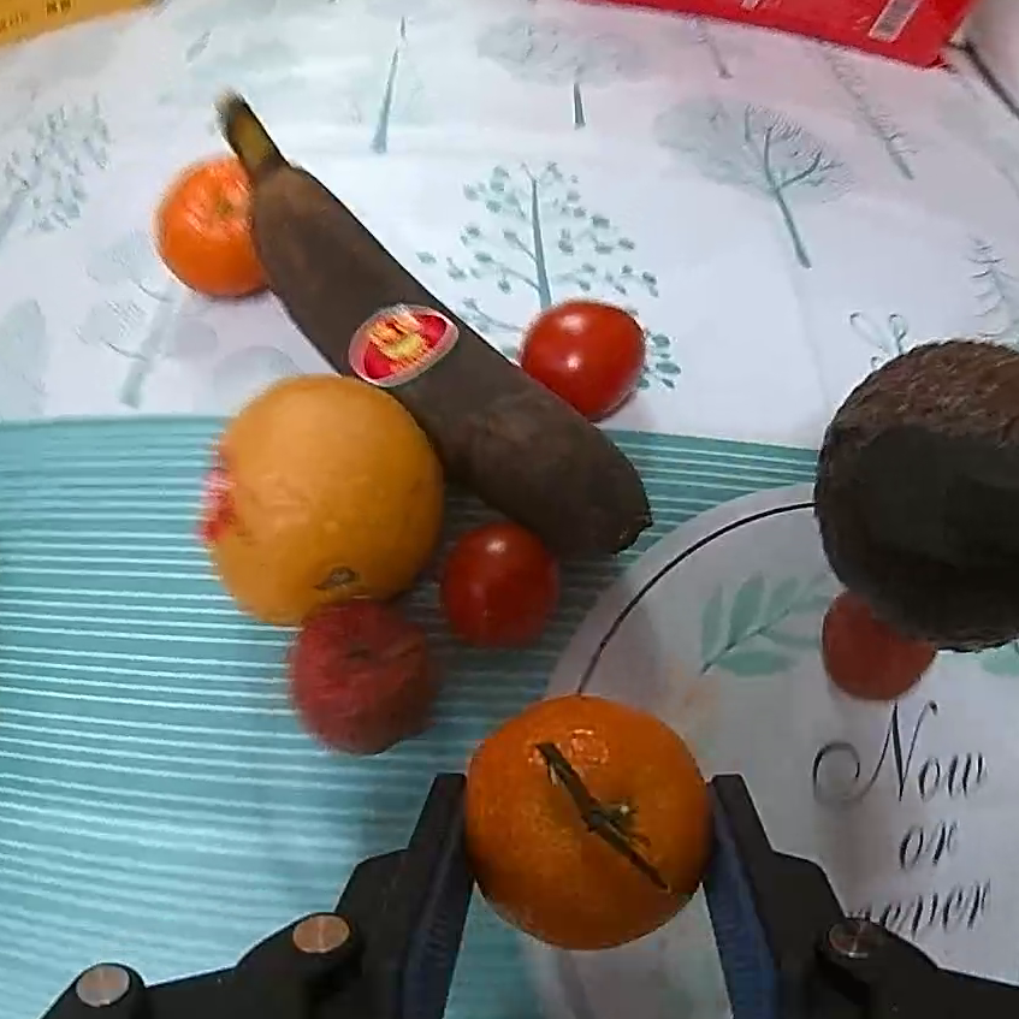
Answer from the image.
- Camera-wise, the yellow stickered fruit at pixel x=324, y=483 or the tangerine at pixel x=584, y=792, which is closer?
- The tangerine
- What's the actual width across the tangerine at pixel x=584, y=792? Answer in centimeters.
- 4 centimetres
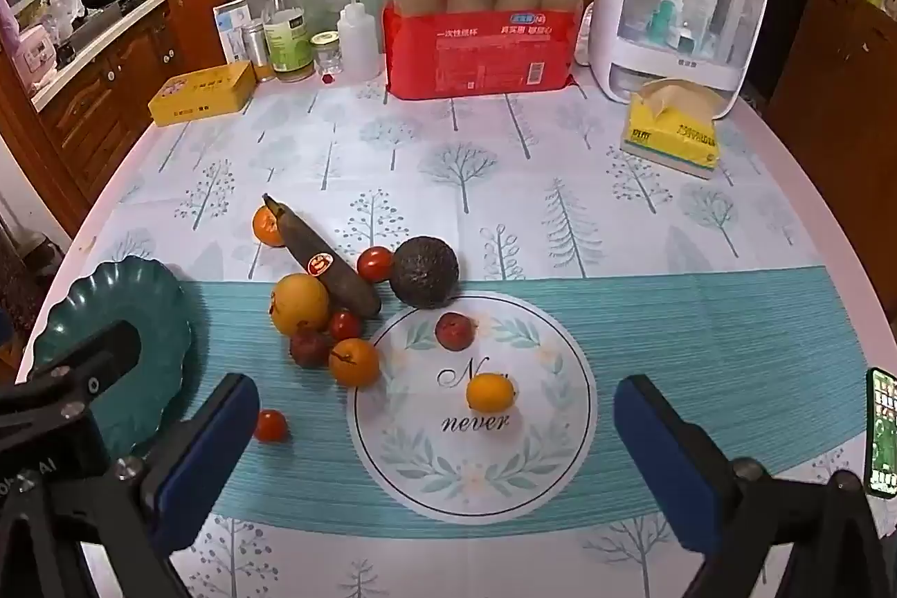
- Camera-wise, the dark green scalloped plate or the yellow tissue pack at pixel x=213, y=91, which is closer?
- The dark green scalloped plate
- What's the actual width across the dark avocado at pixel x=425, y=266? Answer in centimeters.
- 6 centimetres
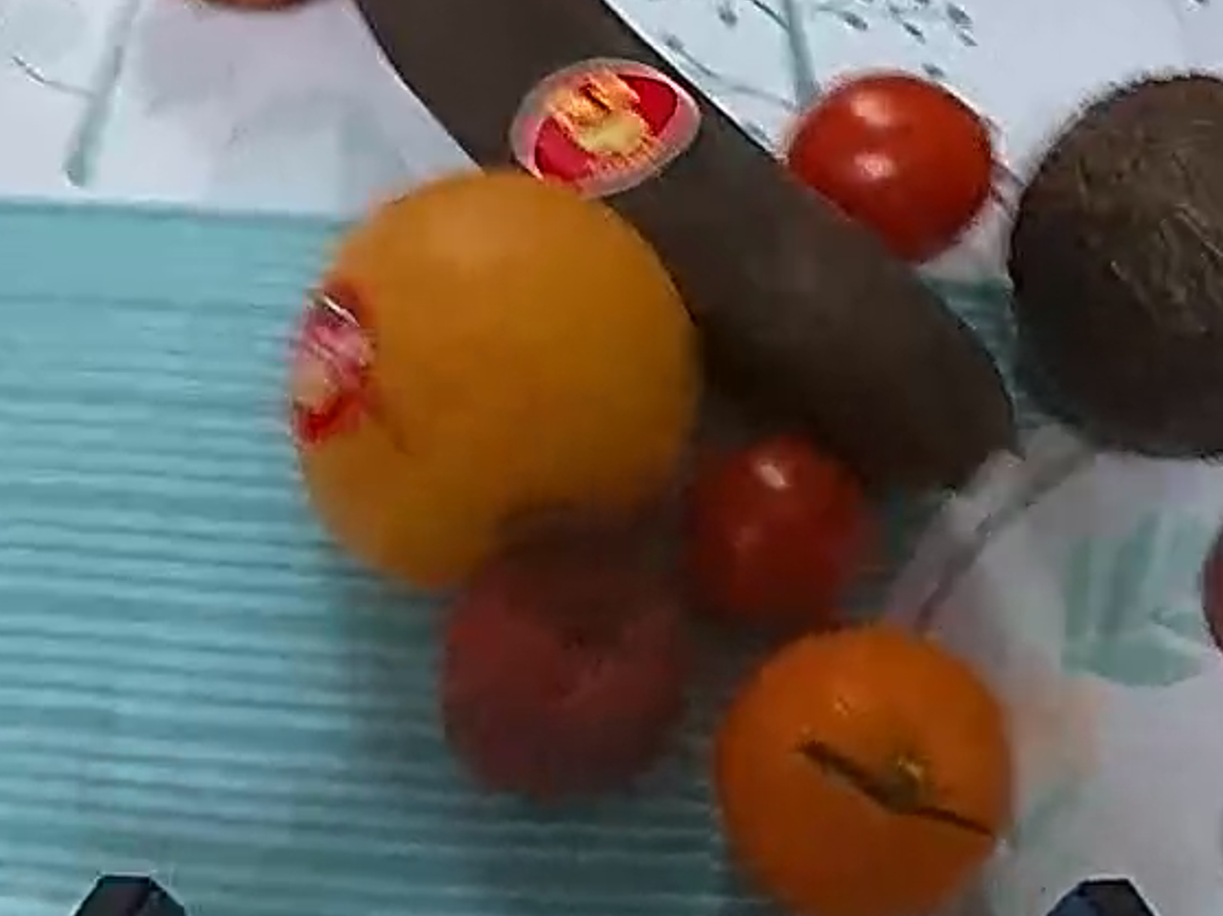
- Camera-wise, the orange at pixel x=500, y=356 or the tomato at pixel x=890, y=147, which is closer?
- The orange
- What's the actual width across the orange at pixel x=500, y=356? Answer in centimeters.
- 5 centimetres
